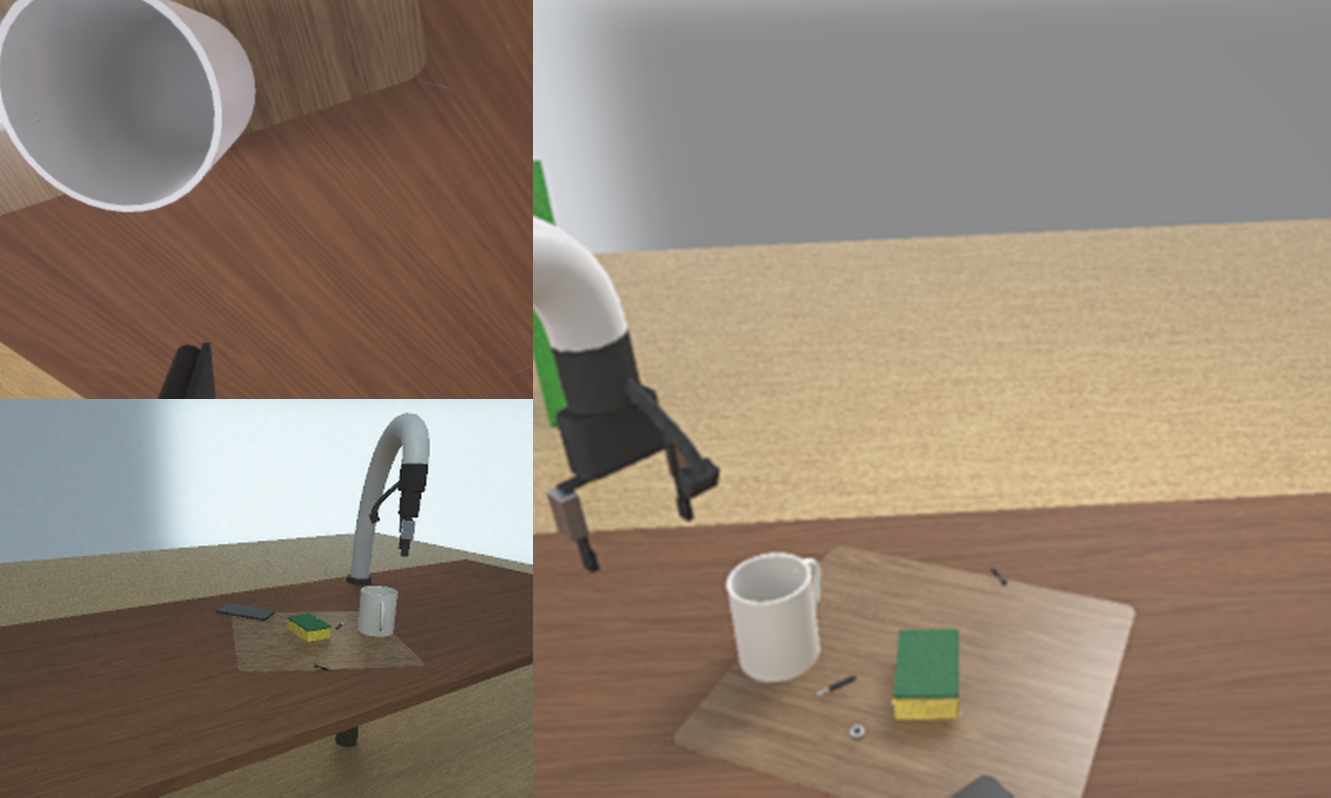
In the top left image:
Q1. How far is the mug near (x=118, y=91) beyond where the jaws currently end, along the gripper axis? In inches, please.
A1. about 7.3 in

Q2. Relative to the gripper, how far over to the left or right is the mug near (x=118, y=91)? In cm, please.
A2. left: 14.6 cm

